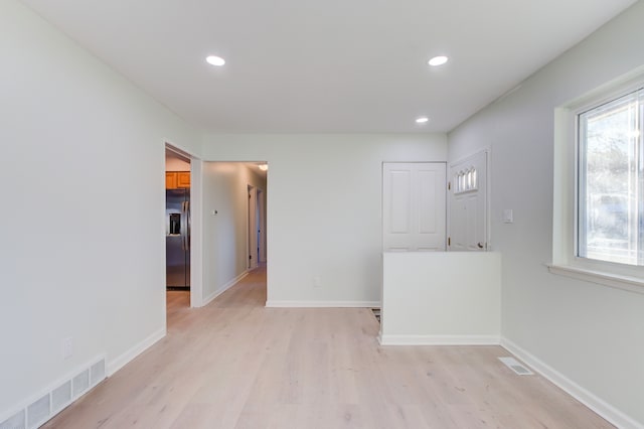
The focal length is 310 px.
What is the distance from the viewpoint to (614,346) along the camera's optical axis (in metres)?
1.84

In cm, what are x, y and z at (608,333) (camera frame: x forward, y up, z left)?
(188, -73, -176)

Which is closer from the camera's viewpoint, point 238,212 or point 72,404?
point 72,404

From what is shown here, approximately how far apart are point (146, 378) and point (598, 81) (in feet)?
12.6

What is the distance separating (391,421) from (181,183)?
5008mm

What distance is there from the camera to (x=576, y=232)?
2232mm

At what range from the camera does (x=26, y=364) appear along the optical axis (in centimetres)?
175

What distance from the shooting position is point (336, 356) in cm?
276

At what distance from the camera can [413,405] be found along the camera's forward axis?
2.05 meters

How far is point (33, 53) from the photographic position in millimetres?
1810

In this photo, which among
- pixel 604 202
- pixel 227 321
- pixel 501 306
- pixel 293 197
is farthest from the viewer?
pixel 293 197

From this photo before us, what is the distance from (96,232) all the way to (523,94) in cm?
368

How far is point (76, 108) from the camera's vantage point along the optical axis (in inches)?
84.1

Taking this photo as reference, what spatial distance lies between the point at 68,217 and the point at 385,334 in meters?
2.81

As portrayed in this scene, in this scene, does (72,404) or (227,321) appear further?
(227,321)

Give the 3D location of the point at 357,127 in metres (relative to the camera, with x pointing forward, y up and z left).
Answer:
(4.04, 1.15, -0.47)

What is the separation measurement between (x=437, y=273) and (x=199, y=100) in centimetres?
297

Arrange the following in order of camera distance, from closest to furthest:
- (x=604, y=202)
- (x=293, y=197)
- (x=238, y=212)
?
1. (x=604, y=202)
2. (x=293, y=197)
3. (x=238, y=212)

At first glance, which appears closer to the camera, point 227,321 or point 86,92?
point 86,92

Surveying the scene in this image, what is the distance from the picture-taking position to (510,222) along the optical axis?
2855 millimetres

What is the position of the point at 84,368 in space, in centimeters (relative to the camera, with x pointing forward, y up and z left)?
(216, -108, 168)

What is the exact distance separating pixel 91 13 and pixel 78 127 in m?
0.75

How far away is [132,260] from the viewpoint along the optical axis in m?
2.74
